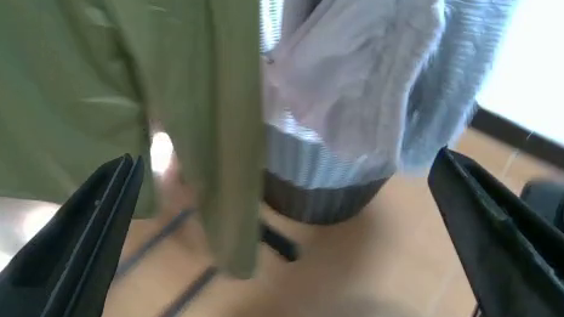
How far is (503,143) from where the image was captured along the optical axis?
127.8 centimetres

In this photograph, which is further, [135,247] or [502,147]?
[502,147]

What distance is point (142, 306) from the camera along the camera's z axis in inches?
31.45

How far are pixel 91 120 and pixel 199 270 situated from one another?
58.5 cm

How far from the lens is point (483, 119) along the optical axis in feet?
4.233

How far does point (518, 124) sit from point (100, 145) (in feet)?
4.177

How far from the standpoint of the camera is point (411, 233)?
1.019 metres

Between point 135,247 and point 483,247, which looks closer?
point 483,247

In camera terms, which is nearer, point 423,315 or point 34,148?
point 34,148

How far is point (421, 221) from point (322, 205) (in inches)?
11.52

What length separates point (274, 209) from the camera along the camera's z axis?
39.53 inches

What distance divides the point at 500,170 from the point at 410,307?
1.850ft

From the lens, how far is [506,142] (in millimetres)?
1283

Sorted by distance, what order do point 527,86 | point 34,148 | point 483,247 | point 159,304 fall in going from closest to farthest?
1. point 483,247
2. point 34,148
3. point 159,304
4. point 527,86

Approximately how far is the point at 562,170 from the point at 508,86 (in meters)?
0.305

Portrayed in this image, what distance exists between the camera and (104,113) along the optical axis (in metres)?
0.371

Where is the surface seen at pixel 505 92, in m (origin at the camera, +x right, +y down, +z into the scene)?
(0.674, -0.197, 1.247)

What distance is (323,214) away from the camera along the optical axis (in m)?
0.973

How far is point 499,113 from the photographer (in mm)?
1296

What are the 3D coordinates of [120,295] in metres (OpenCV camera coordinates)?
(-0.349, 0.296, 0.815)

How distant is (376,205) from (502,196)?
37.40 inches

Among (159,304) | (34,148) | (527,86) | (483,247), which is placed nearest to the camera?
(483,247)

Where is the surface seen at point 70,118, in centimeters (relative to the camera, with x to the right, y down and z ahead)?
(-20.8, -4.0, 37.8)
